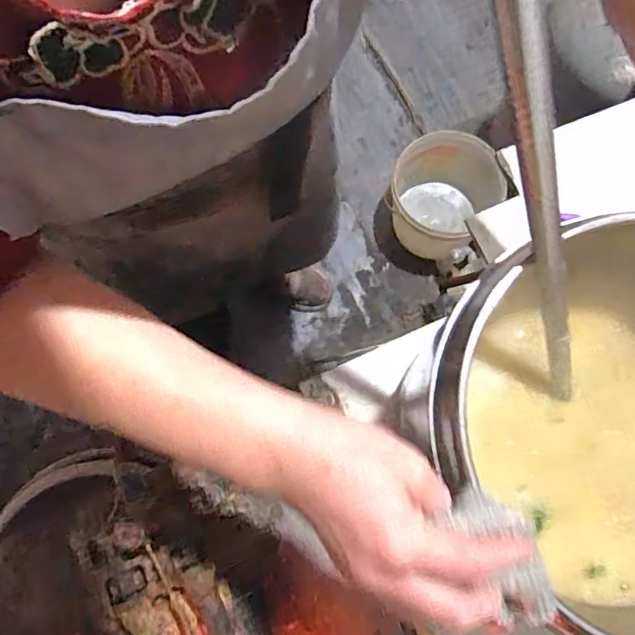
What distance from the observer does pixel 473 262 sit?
110.3 centimetres

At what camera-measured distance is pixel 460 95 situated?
1269 millimetres

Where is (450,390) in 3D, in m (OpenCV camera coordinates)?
(0.081, 0.045, 0.330)

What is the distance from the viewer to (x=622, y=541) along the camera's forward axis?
377mm

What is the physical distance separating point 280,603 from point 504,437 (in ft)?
0.868

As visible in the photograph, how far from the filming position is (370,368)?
0.554 metres

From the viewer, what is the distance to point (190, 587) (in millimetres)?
455

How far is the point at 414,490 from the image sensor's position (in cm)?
26.0

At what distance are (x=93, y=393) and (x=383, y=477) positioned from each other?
159mm

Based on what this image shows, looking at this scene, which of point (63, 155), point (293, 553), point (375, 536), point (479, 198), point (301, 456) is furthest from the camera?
point (479, 198)

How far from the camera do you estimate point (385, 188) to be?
1.243 metres

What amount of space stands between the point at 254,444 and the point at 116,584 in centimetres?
28.8

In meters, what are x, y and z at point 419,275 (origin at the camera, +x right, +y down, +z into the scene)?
(0.227, -0.093, 1.204)

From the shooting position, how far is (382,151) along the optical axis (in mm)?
1249

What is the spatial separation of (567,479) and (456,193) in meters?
0.945

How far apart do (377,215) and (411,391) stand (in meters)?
0.772

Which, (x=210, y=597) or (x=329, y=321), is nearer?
(x=210, y=597)

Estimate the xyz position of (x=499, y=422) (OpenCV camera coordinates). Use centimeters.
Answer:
(13.7, 7.9, 40.5)

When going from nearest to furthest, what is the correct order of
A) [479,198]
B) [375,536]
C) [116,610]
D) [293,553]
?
[375,536], [116,610], [293,553], [479,198]

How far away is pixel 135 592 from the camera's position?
1.506 ft

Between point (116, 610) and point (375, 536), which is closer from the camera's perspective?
point (375, 536)

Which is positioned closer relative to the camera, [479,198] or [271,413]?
[271,413]

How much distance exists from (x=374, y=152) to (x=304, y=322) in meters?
0.426
